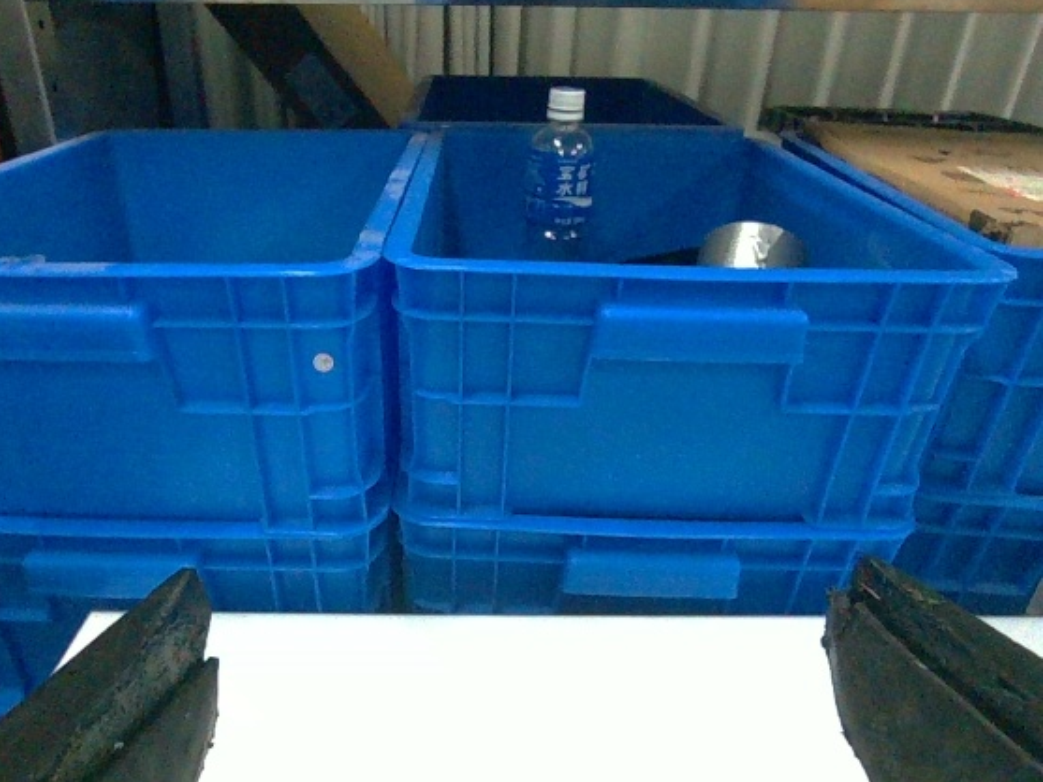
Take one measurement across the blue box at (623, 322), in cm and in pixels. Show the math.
Real span ≈ 29.8 cm
Endpoints: (399, 316), (977, 334)
Span in pixels = √((977 - 399)² + (334 - 316)²) = 578 px
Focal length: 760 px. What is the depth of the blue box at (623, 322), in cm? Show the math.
Depth = focal length · real span / span in pixels = 760 · 29.8 / 578 = 39.2 cm
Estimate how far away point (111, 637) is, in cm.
8.6
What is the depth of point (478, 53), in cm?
171.6
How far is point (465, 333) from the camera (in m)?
0.388
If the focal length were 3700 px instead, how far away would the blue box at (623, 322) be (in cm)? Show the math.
Depth = focal length · real span / span in pixels = 3700 · 29.8 / 578 = 190.8 cm
